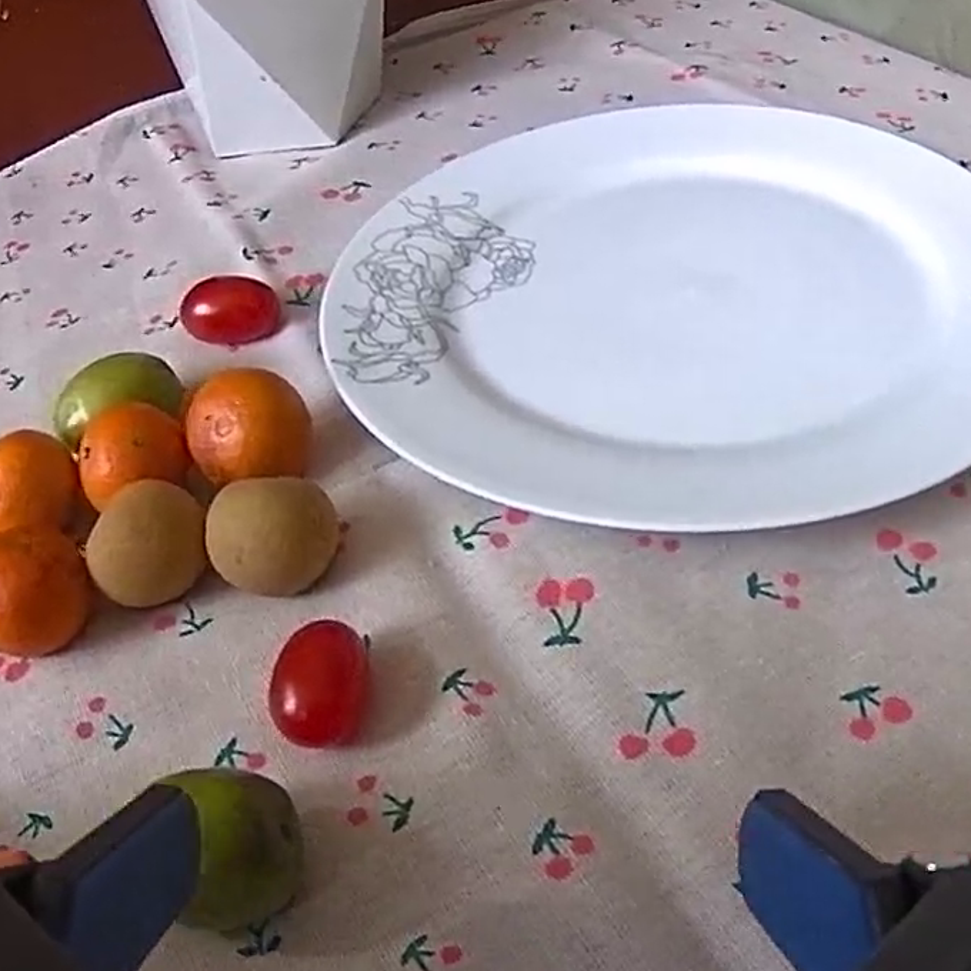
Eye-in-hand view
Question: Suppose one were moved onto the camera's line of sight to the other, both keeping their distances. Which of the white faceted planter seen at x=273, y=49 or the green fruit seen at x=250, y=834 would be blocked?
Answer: The white faceted planter

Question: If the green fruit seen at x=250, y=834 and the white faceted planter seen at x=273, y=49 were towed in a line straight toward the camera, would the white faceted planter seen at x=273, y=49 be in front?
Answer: No

